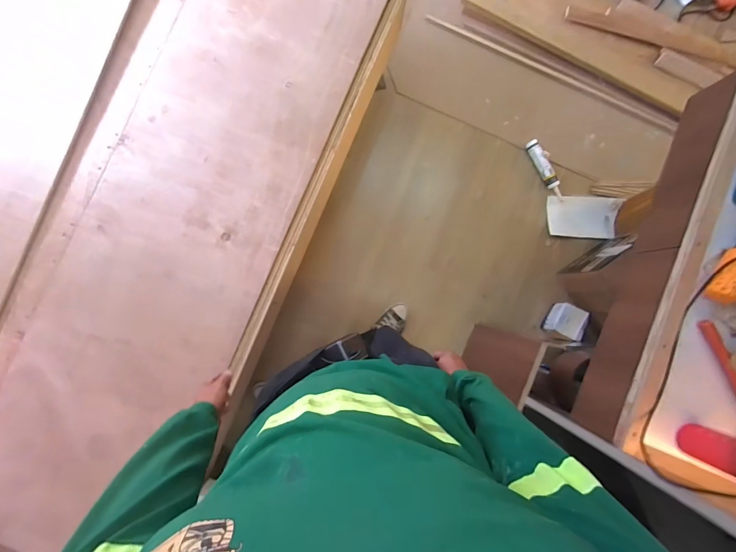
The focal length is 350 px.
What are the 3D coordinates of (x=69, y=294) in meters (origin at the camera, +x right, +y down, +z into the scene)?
(-0.881, 0.055, 1.023)

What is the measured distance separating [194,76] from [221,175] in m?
0.319

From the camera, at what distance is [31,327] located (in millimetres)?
1011

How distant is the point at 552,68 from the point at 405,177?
2.535ft

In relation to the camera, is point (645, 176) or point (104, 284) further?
point (645, 176)

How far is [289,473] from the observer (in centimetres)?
28.3

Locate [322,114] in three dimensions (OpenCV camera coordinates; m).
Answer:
(-0.134, -0.472, 1.015)

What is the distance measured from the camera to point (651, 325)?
0.714 meters

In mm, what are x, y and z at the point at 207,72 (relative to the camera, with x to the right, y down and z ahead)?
(-482, -614, 1045)

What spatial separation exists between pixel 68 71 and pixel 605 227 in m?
2.217

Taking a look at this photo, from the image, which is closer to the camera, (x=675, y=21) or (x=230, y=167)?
(x=230, y=167)

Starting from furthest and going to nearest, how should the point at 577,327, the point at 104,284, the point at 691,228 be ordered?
the point at 577,327
the point at 104,284
the point at 691,228

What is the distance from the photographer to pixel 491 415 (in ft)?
1.689

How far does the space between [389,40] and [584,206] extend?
0.996 m

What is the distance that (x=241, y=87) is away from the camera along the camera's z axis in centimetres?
103.7

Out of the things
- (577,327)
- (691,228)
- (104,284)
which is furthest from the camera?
(577,327)

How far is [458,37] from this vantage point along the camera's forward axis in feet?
4.705

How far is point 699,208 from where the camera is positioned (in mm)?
703

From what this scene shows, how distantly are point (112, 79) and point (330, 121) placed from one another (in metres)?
0.670

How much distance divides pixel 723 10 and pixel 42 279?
2.659 metres

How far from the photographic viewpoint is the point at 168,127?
1041mm

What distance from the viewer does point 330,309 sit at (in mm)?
1387

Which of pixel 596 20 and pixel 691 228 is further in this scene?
pixel 596 20
